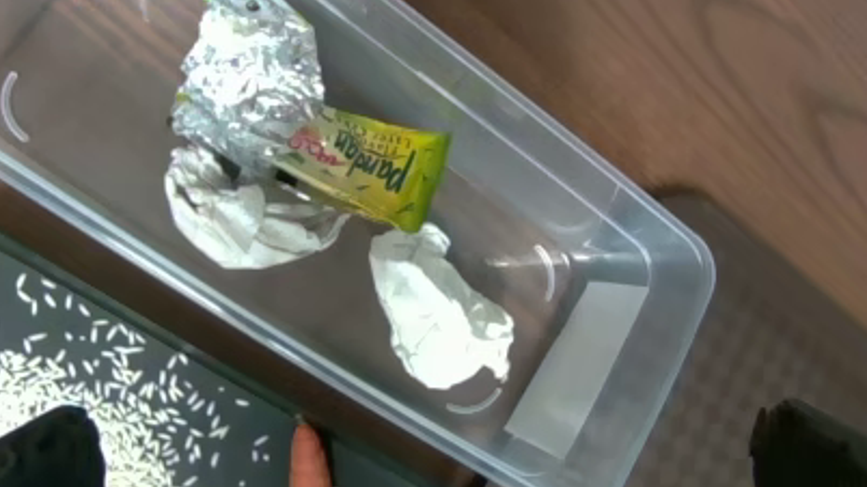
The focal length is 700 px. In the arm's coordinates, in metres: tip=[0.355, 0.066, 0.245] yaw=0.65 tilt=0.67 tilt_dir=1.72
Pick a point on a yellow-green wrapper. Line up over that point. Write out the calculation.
Yellow-green wrapper: at (372, 162)
Going straight down, the gripper lands at: (235, 327)
Offset right in the image ≈ 0.058 m
Offset up in the image ≈ 0.074 m
Image right, in the arm's axes = (cos(yaw), sin(yaw)) = (cos(0.65), sin(0.65)) = (0.796, 0.605)
Image up, in the arm's axes = (-sin(yaw), cos(yaw)) = (-0.605, 0.796)
Move = offset right × image right + offset up × image up = 0.058 × (0.796, 0.605) + 0.074 × (-0.605, 0.796) = (0.001, 0.094) m
Target = tip + move = (0.355, 0.066) + (0.001, 0.094) = (0.356, 0.160) m
Distance to move = √(0.001² + 0.094²) = 0.094 m
Lined up before moving (within 0.02 m)? 0.094 ≥ 0.02, so no
